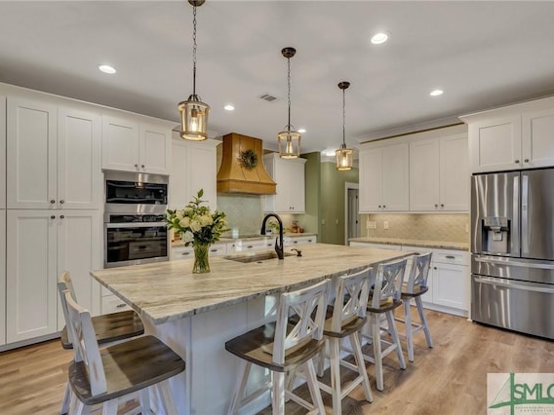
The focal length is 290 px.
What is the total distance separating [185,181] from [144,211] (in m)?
0.97

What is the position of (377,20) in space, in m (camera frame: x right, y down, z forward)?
(0.71, -1.32, 2.09)

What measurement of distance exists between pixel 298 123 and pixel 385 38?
7.17ft

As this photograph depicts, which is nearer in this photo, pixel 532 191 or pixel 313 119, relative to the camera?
pixel 532 191

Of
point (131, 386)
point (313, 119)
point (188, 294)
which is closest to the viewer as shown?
point (131, 386)

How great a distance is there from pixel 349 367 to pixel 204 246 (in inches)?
55.3

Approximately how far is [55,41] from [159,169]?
165 cm

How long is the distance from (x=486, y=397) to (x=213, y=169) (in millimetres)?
4094

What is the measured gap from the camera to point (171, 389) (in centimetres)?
164

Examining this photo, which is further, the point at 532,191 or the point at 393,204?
the point at 393,204

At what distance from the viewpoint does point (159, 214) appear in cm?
364

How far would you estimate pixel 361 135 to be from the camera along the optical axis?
512 centimetres

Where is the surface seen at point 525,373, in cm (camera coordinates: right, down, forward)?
(203, 136, 243)

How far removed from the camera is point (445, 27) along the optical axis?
218 centimetres

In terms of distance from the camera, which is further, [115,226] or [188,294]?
[115,226]

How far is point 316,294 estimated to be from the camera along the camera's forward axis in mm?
1507

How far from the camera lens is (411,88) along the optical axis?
10.6 feet

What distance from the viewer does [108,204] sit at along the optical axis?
3287 millimetres

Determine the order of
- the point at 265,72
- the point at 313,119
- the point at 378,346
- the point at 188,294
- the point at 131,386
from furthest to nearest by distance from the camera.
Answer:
1. the point at 313,119
2. the point at 265,72
3. the point at 378,346
4. the point at 188,294
5. the point at 131,386

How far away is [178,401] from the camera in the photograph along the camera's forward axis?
161 cm

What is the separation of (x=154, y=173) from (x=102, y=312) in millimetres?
1680

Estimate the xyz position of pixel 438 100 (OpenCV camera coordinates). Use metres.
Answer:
(1.95, -1.29, 3.59)

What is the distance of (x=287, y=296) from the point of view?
4.48 ft
